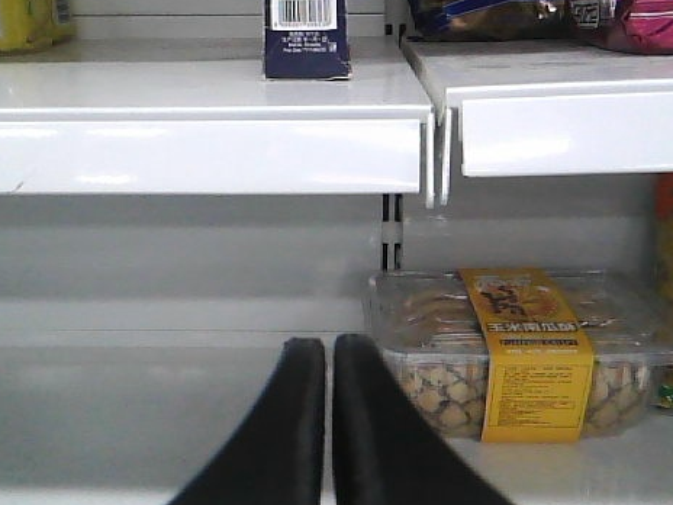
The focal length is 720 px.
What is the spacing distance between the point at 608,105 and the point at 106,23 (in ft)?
1.543

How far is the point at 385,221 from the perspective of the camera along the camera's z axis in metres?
0.658

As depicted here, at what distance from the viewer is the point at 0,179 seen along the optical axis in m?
0.279

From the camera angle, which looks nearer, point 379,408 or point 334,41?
point 379,408

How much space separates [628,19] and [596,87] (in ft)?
0.335

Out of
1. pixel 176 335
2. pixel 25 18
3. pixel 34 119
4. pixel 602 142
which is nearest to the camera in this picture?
pixel 602 142

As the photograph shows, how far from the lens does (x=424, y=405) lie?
1.834 feet

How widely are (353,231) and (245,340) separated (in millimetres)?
153

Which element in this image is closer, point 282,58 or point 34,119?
point 34,119

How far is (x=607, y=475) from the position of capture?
53.0 centimetres

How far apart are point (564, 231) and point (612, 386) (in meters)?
0.165

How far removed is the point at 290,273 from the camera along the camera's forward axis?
0.677 meters

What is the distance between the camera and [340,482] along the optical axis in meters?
0.111

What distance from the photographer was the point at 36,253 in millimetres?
679

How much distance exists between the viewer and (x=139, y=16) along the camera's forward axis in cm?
59.5

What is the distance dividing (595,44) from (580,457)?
1.006 ft

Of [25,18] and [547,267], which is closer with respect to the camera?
[25,18]

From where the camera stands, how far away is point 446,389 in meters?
0.547

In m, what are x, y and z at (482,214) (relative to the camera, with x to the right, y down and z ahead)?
(0.132, -0.035, 0.648)

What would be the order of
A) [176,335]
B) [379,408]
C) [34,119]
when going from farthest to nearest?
[176,335] > [34,119] > [379,408]

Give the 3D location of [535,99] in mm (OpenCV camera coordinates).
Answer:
(72, -56, 259)

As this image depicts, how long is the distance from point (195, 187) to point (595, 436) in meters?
0.414

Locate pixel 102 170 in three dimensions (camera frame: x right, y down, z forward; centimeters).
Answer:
(-9.1, -3.2, 27.7)
